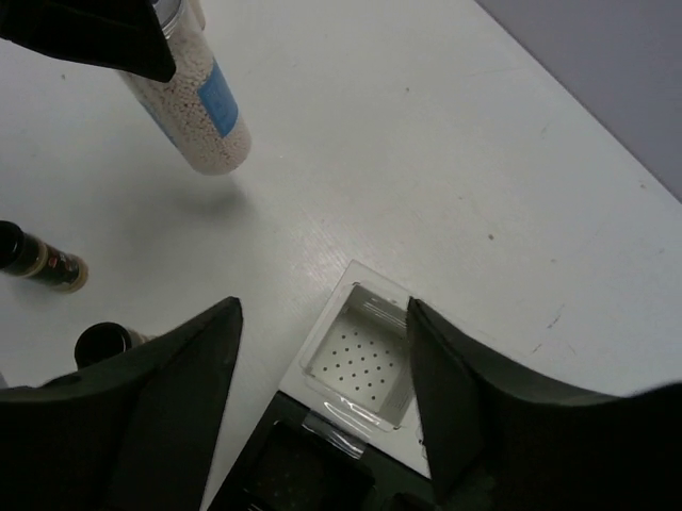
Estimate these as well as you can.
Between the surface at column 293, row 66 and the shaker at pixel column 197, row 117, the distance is 26 cm.
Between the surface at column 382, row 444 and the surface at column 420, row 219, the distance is 26 cm.
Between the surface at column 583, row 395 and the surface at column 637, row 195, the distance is 53 cm.
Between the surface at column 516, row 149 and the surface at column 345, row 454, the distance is 40 cm.
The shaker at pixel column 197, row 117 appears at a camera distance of 29 cm.
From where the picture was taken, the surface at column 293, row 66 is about 51 cm away.
